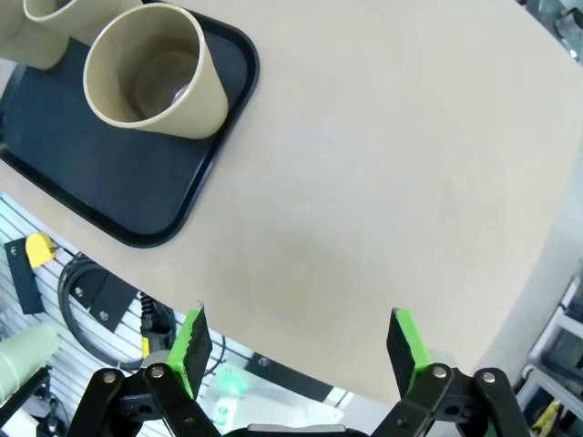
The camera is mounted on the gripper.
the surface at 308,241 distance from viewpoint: 35.5 cm
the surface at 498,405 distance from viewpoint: 7.4 cm
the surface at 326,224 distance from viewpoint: 35.3 cm
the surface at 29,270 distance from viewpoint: 48.2 cm
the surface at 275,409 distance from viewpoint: 49.9 cm
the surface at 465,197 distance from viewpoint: 35.3 cm
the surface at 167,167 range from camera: 33.4 cm
